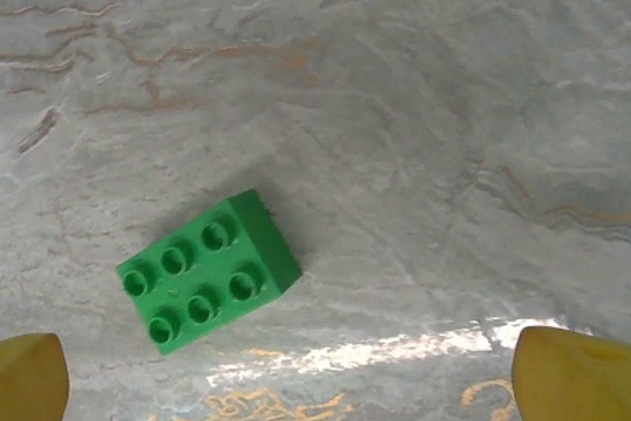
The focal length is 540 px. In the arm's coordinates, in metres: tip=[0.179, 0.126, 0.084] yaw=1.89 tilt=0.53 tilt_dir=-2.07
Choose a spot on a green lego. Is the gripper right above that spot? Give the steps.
Green lego: pixel (226, 263)
Going straight down, the gripper lands at: (380, 257)
Gap right in the image ≈ -0.040 m
Gap up in the image ≈ 0.000 m
Image right, in the arm's axes = (cos(yaw), sin(yaw)) = (cos(1.89), sin(1.89)) = (-0.314, 0.949)
Image up, in the arm's axes = (-sin(yaw), cos(yaw)) = (-0.949, -0.314)
Move = gap right * image right + gap up * image up = -0.040 * (-0.314, 0.949) + 0.000 * (-0.949, -0.314) = (0.013, -0.038) m
Target = tip + move = (0.179, 0.126) + (0.013, -0.038) = (0.192, 0.088) m
Distance to move = sqrt(0.013^2 + (-0.038)^2) = 0.040 m
Lined up (within 0.02 m)? 0.040 >= 0.02, so no
